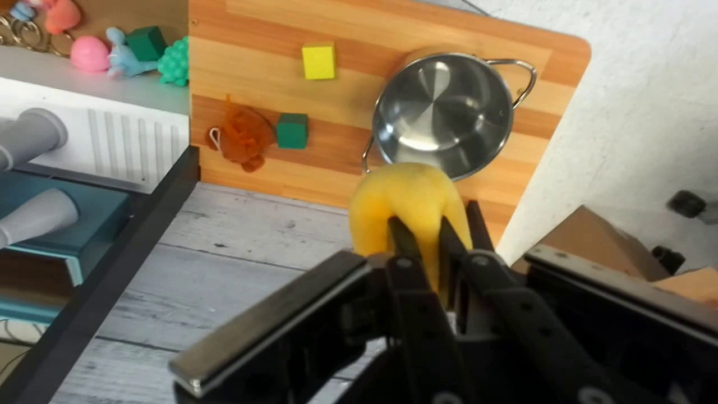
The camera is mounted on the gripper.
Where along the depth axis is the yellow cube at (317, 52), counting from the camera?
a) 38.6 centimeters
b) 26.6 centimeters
a
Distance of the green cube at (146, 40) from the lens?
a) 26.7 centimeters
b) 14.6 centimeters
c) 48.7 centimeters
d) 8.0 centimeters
c
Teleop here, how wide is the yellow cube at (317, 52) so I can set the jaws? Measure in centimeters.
3.0 centimeters
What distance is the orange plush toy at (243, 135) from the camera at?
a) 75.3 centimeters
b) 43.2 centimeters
b
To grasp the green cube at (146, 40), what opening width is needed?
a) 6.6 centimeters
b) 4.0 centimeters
b
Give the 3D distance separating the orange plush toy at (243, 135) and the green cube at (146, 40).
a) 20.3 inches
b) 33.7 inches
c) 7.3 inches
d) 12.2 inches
c
